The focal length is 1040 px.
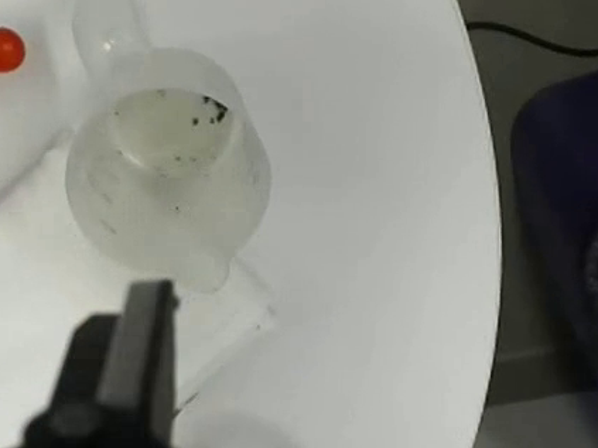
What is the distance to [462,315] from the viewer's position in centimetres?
54.8

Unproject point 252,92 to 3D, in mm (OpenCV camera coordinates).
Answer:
(-23, -63, 494)

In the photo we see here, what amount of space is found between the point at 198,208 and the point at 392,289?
11.5 cm

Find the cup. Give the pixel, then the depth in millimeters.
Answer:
(167, 180), 483 millimeters

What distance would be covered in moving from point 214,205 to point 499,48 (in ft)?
2.65

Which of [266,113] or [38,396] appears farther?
[38,396]

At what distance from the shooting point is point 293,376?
564mm

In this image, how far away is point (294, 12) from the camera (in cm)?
47.9

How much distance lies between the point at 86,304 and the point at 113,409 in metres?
0.43

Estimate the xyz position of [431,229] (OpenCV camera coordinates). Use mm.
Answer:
(67, 3, 527)

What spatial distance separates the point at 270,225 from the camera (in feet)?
1.72

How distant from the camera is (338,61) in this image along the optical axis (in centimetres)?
48.9

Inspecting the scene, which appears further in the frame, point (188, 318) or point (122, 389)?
point (188, 318)

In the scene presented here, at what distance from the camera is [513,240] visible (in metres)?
1.31

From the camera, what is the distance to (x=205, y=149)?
1.635 feet

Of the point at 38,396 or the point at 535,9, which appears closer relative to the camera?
the point at 38,396

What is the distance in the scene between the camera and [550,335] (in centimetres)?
137.2

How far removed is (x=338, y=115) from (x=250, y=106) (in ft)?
0.14
